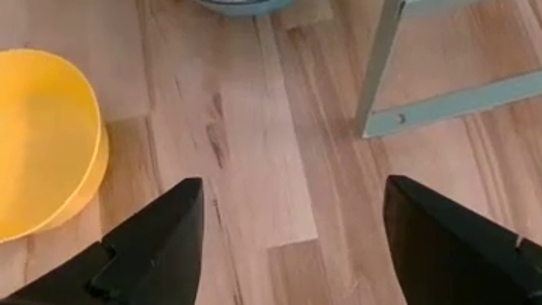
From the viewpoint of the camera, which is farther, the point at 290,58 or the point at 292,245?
the point at 290,58

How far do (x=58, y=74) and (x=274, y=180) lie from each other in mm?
153

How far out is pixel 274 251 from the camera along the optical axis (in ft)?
0.982

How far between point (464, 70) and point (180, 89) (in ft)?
0.624

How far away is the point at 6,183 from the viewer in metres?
0.318

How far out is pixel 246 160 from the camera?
31.6 centimetres

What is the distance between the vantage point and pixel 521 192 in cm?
30.0

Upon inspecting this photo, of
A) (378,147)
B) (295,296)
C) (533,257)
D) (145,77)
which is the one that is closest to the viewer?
(533,257)

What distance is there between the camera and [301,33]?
339mm

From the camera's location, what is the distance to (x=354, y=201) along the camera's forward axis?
30.4 cm

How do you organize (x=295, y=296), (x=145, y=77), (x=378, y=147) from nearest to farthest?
(x=295, y=296)
(x=378, y=147)
(x=145, y=77)

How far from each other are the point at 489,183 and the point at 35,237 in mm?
285

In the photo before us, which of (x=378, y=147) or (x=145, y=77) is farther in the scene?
(x=145, y=77)

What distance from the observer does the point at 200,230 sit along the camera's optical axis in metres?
0.098

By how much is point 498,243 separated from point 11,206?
1.030 ft

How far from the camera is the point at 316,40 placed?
33.7cm

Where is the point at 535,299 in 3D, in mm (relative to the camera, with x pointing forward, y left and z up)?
(61, -31, -17)

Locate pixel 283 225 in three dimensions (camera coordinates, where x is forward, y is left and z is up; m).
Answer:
(0.303, -0.007, -0.044)

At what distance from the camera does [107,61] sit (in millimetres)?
343

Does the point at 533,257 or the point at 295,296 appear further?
the point at 295,296

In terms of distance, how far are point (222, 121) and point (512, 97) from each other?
0.187m

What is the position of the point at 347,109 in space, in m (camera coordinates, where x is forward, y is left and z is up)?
(0.321, -0.050, 0.029)

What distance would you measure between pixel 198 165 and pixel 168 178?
0.021 m
